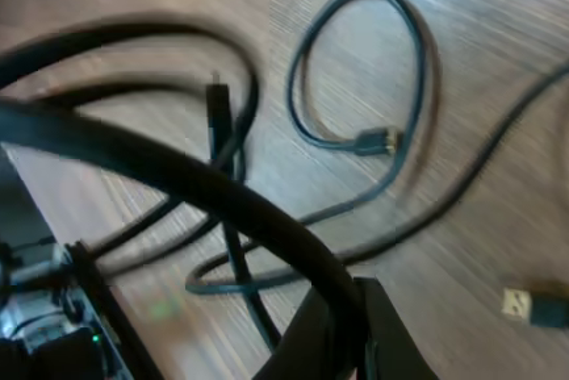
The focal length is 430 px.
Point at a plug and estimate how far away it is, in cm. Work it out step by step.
Position in the image: (542, 309)
Endpoints: (538, 325), (543, 293)
Size in the image = √((543 − 538)² + (325 − 293)²) = 32 px
Actual size ≈ 1.6 cm
Distance from the camera = focal length × actual size / size in the image = 430 × 1.6 / 32 = 21.5 cm
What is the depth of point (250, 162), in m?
0.330
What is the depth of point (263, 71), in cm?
31.3
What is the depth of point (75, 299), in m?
0.509
